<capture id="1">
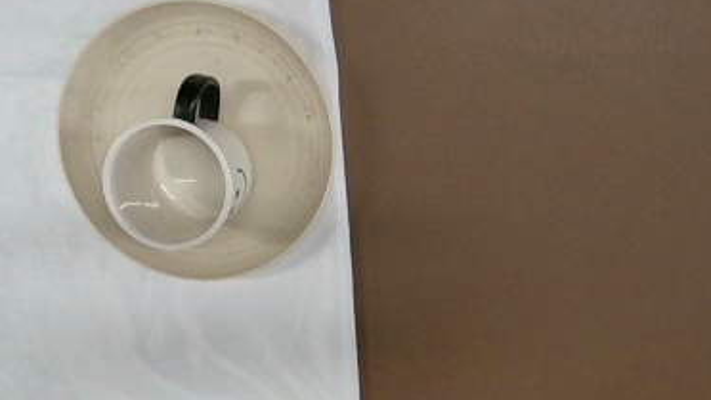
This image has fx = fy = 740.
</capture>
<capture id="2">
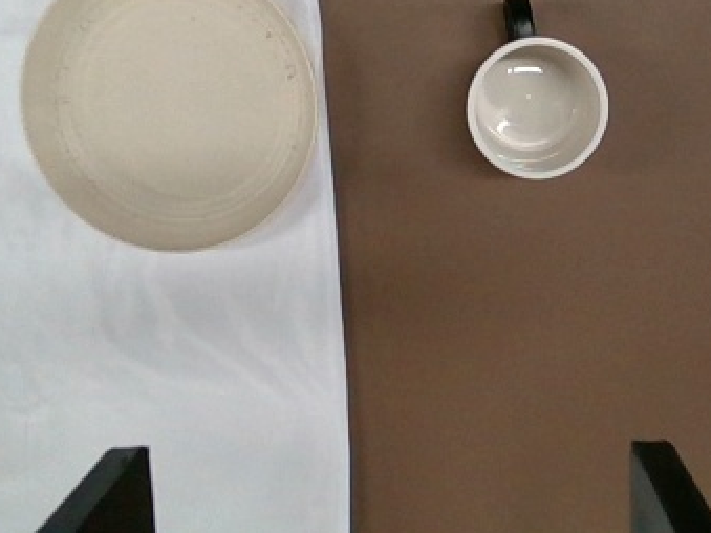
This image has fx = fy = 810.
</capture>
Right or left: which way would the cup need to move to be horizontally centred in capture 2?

left

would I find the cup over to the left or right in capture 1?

left

